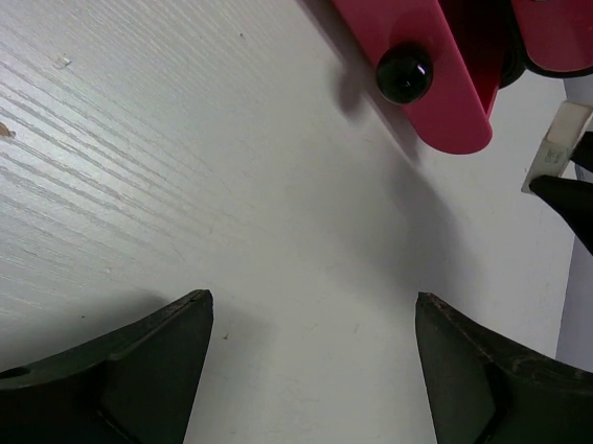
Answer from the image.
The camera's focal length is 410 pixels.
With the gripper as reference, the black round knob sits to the right.
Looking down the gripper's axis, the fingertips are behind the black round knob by 12 centimeters.
